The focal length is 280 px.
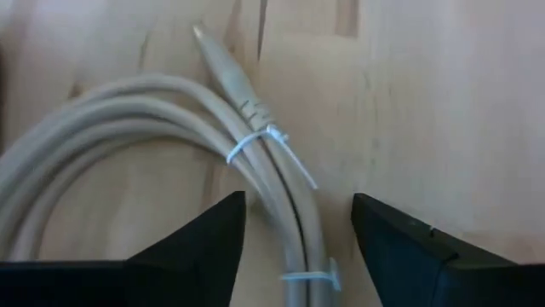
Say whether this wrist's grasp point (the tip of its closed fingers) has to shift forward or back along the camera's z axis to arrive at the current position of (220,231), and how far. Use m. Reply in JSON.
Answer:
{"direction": "back", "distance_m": 0.035}

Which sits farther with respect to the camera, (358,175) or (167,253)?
(358,175)

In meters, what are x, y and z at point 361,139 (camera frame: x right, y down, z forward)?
(0.036, -0.007, 0.114)

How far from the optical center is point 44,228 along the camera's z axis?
0.377ft

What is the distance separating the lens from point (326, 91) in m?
0.119

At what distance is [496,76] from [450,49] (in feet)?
0.072

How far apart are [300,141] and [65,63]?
117mm

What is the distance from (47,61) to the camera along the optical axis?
130 mm

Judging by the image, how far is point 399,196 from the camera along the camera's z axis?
0.109 m

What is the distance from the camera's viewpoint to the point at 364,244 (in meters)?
0.094

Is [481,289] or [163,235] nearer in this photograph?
[481,289]

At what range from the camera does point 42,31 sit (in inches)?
5.25

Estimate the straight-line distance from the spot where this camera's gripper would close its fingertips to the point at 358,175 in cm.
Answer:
2.6

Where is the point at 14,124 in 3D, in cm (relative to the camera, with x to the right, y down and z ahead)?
(-11.9, -1.4, 12.5)

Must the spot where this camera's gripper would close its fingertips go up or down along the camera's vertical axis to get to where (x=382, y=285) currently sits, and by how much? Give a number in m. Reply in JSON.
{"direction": "down", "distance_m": 0.020}

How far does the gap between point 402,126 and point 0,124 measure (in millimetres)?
179

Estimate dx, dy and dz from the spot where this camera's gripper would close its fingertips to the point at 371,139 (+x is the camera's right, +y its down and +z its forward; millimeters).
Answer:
(30, -26, 5)

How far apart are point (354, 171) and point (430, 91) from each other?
4.8cm

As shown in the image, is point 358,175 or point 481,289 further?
point 358,175

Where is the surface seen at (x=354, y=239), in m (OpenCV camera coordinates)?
(0.031, 0.032, 0.107)

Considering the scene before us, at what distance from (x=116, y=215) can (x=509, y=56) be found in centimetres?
18.0

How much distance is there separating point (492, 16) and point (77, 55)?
7.53 inches

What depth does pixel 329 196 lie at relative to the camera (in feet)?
0.364

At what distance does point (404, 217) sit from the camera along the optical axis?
0.271ft

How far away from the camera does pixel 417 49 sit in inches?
4.73
